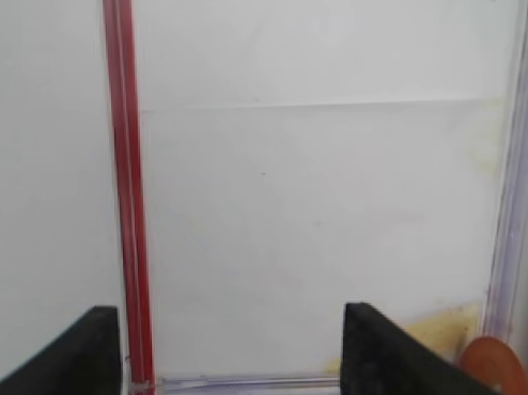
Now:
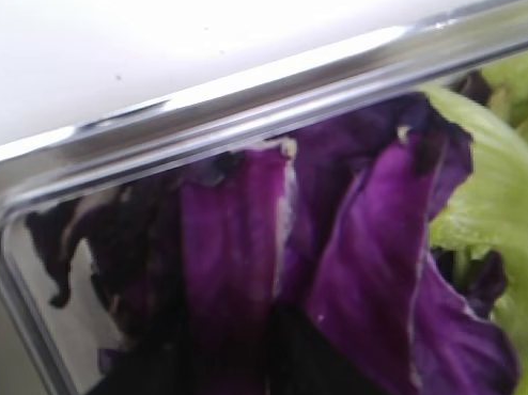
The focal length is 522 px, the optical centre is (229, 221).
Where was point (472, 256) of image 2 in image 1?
out of view
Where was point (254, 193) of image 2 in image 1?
out of view
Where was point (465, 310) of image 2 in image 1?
out of view
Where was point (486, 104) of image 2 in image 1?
out of view
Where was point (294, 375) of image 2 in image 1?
on the gripper
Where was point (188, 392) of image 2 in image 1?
on the gripper
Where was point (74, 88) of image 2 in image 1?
out of view
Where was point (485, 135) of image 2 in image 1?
out of view
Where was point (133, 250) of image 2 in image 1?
out of view
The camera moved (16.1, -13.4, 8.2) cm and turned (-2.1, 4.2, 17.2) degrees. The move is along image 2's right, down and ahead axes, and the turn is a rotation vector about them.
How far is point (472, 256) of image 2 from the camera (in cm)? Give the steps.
Same point in image 1: out of view, so can't triangulate
Depth by eye ≈ 13.0 cm
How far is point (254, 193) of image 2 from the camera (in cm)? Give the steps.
Same point in image 1: out of view, so can't triangulate
Depth by eye ≈ 10.5 cm
